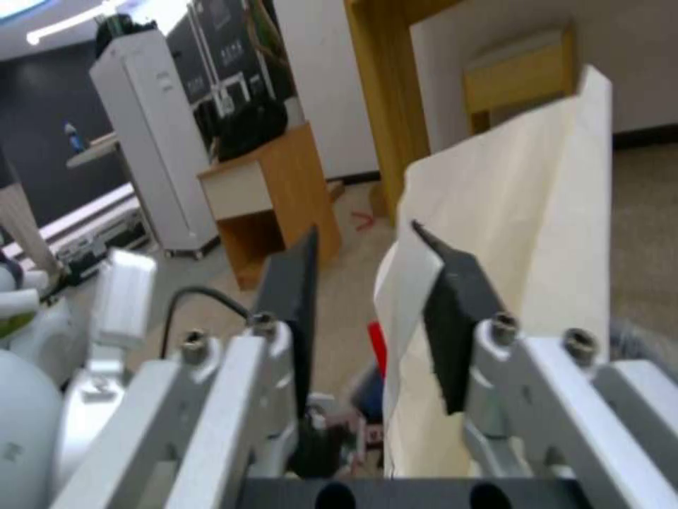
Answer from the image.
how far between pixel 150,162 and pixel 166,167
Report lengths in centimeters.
16.9 centimeters.
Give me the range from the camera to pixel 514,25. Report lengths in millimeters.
1380 millimeters.
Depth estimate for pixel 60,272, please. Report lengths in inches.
112.9 inches.
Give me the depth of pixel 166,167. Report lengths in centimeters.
208.5 centimeters.
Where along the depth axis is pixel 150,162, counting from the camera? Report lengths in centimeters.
216.5 centimeters.
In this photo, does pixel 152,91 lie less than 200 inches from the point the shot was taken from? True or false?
True.
